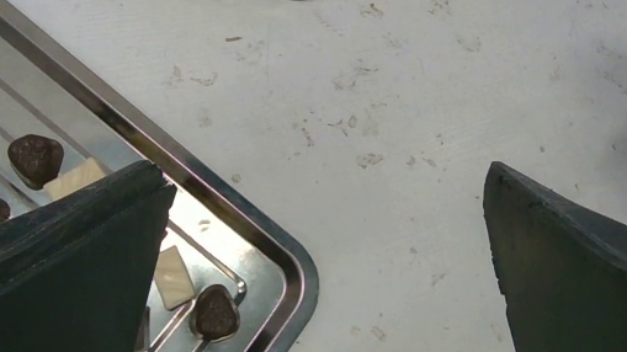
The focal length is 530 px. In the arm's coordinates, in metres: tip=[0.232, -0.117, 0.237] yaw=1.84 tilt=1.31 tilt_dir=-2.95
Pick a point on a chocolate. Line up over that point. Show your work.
Chocolate: pixel (35, 152)
Spot straight below the gripper: (231, 267)
Error right in the image ≈ -0.128 m
Error up in the image ≈ 0.061 m
Image right, in the arm's axes = (cos(yaw), sin(yaw)) = (cos(1.84), sin(1.84)) = (-0.266, 0.964)
Image up, in the arm's axes = (-sin(yaw), cos(yaw)) = (-0.964, -0.266)
Move = error right × image right + error up × image up = -0.128 × (-0.266, 0.964) + 0.061 × (-0.964, -0.266) = (-0.025, -0.140) m
Goal = tip + move = (0.232, -0.117) + (-0.025, -0.140) = (0.207, -0.257) m
Distance to move = √((-0.025)² + (-0.140)²) = 0.142 m
Lined up before the move (within 0.02 m)? 0.142 ≥ 0.02, so no
